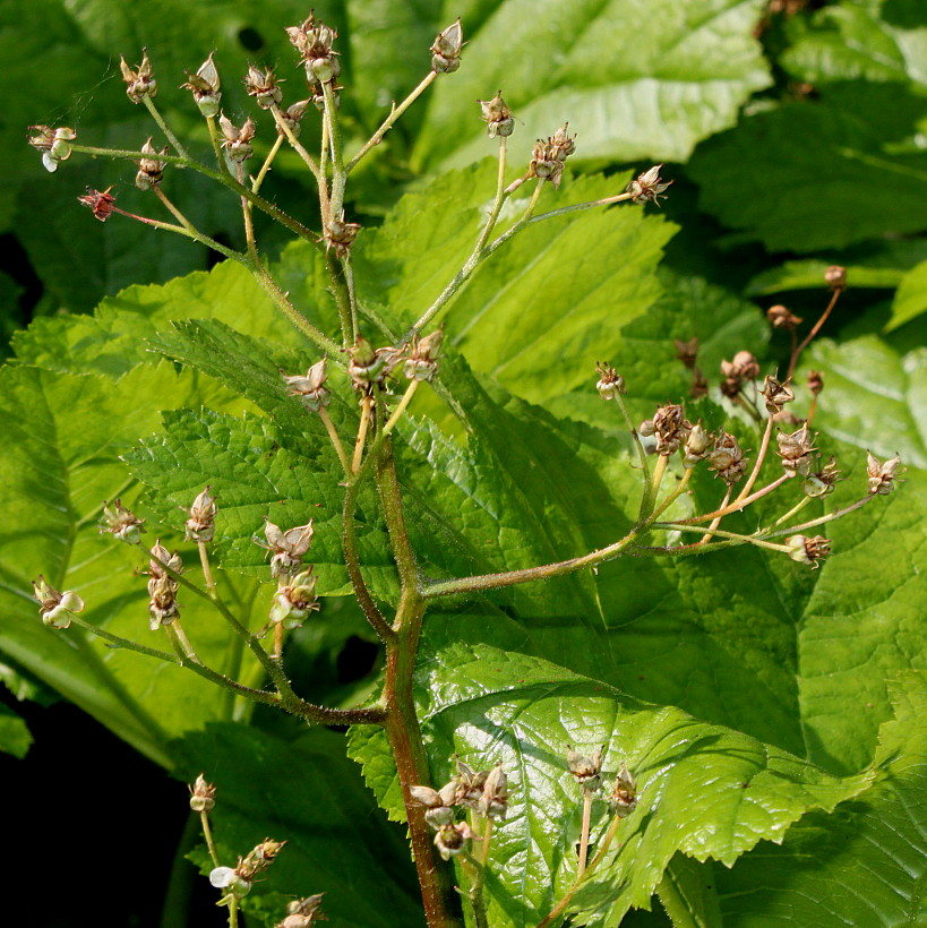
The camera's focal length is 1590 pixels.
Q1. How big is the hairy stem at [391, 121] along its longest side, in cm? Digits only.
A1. 1.9

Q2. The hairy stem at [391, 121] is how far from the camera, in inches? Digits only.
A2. 9.0

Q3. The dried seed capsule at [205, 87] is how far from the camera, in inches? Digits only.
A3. 8.8

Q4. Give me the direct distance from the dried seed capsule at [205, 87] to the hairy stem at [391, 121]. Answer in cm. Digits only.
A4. 2.6

